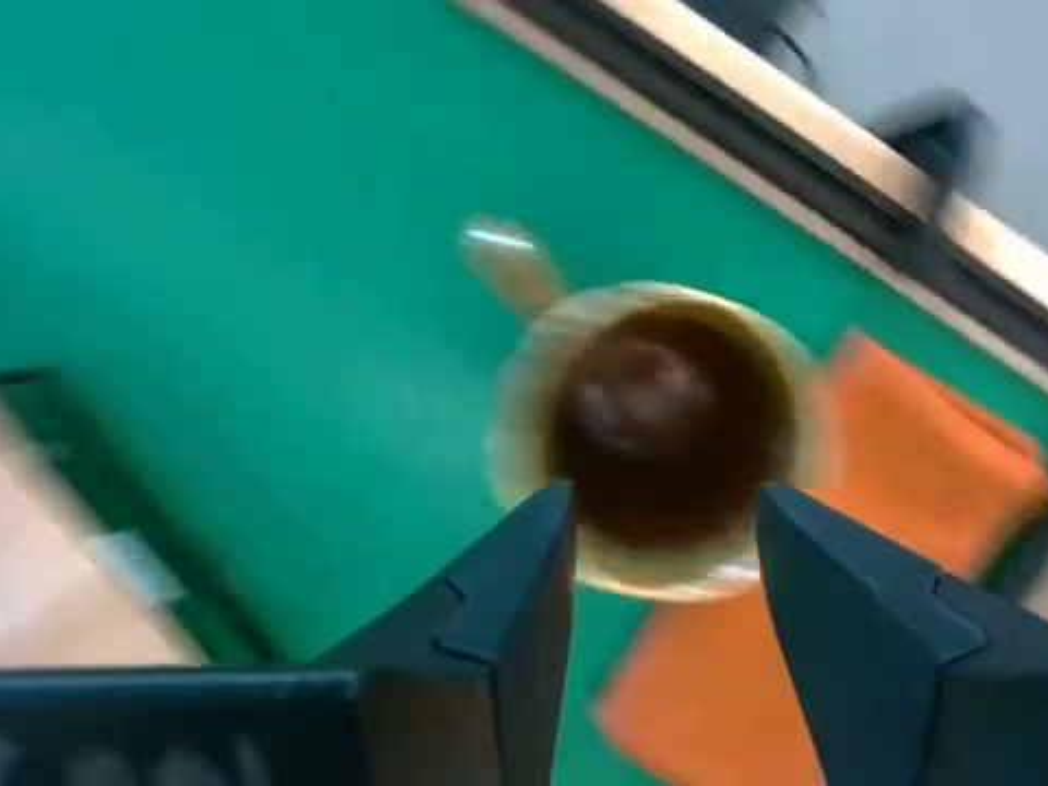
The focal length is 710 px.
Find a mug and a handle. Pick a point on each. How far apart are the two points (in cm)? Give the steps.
Mug: pixel (686, 568), depth ≈ 24.9 cm
Handle: pixel (505, 254), depth ≈ 33.1 cm
Offset in the image plane ≈ 14.8 cm
Depth offset = 33.1 - 24.9 = 8.2 cm
Total distance = √(offset in the image plane² + depth offset²) = √(14.8² + 8.2²) = 16.9 cm
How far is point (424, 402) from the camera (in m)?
0.339
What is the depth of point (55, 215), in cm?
31.4
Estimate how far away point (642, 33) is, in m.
0.308
